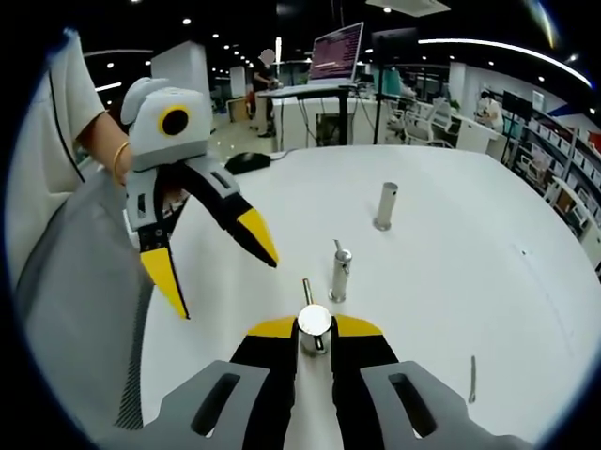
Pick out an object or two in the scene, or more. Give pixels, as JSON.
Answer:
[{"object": "loose cotter pin", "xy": [471, 377]}]

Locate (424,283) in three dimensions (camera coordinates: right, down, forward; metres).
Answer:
(0.129, 0.061, 0.192)

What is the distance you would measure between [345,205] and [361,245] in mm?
86

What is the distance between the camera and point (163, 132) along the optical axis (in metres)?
0.108

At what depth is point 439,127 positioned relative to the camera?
2686 millimetres

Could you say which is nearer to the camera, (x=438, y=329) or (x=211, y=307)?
(x=438, y=329)

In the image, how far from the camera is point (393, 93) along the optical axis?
135.1 cm

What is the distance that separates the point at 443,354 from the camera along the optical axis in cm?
12.8

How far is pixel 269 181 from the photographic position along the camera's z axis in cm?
37.5

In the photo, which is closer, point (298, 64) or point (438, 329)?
point (438, 329)

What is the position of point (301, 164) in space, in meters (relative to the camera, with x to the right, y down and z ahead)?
(-0.018, -0.145, 0.430)

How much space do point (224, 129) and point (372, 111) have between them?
158.50 inches

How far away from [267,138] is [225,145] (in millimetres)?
768

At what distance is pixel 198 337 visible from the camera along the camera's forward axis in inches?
5.99

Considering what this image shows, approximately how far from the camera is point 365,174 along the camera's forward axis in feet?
1.261

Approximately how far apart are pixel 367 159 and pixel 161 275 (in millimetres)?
465

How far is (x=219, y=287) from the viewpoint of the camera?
0.653ft

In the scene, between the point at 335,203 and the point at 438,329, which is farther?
the point at 335,203
